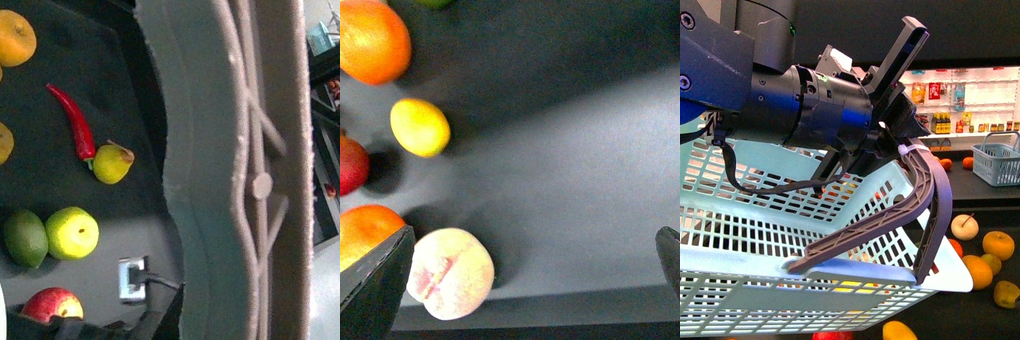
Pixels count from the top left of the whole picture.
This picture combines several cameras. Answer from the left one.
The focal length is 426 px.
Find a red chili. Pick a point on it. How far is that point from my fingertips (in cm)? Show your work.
Where the fingertips would meet: at (214, 294), depth ≈ 10.2 cm
Red chili: at (73, 122), depth ≈ 72.7 cm
Ahead = object depth − fingertip depth = 72.7 − 10.2 = 62.5 cm
Right of the fingertips ≈ -18.5 cm
Down from the fingertips ≈ -16.4 cm
Distance = √(ahead² + right² + down²) = √(62.5² + (-18.5)² + (-16.4)²) = 67.2 cm
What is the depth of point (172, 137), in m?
0.068
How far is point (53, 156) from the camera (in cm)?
67.5
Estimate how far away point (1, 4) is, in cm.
67.7
